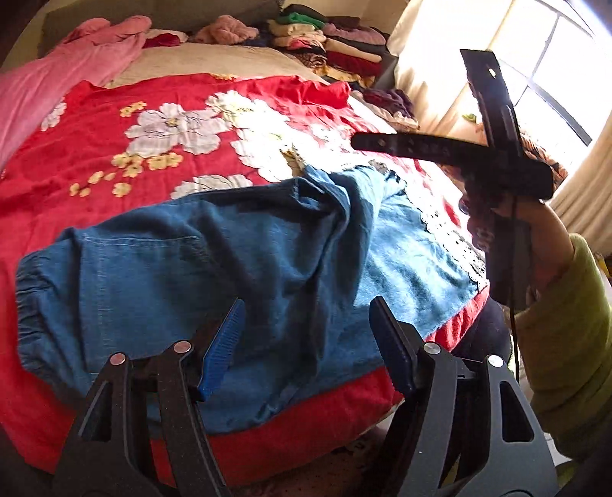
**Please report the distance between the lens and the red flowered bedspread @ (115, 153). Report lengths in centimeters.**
Close to 21.5 centimeters.

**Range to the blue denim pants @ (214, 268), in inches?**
6.7 inches, roughly.

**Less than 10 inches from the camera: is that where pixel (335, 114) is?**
no

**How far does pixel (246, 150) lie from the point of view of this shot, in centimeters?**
That's 28.8 centimeters.

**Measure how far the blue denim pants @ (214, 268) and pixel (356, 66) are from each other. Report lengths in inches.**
Best guess: 76.4 inches.

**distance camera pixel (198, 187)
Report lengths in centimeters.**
The depth is 22.8 centimeters.

